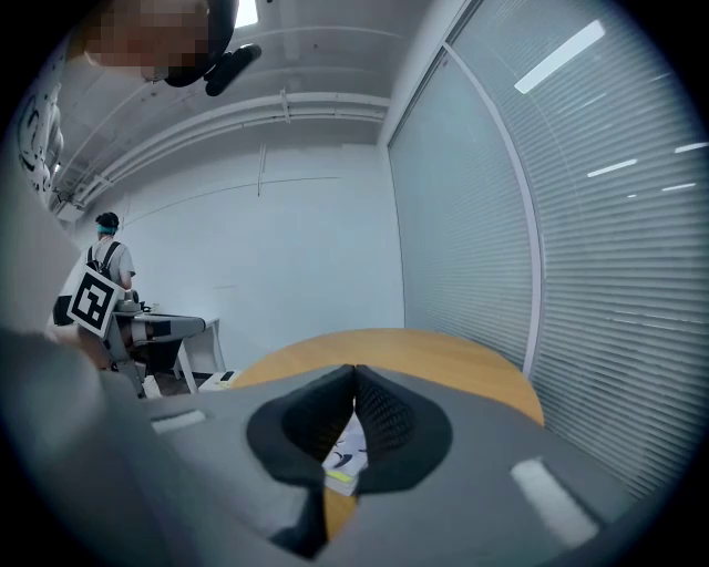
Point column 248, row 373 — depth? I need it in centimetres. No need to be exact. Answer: I'd say 54 centimetres.
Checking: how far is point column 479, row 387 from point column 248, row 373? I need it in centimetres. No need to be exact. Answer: Best guess: 79 centimetres.
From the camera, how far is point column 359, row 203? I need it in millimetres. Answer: Point column 359, row 203 sits about 1710 millimetres away.
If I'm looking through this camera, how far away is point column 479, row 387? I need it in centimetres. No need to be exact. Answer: I'd estimate 37 centimetres.
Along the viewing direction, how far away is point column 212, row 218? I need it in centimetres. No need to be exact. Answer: 149 centimetres from the camera.
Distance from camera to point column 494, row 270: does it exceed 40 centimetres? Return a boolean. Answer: true
